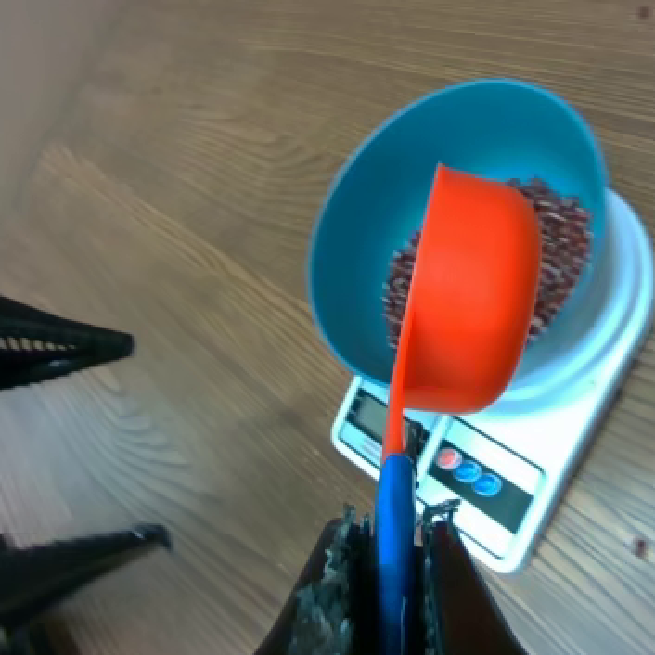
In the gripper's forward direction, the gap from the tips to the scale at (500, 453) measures 21 centimeters.
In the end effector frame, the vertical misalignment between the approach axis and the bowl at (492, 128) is 3 centimeters up.
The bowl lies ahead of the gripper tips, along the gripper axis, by 28 centimeters.
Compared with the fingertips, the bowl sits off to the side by 4 centimeters right.
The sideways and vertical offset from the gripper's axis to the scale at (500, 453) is 5 centimeters right and 13 centimeters down.
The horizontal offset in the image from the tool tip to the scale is 5 centimeters right.
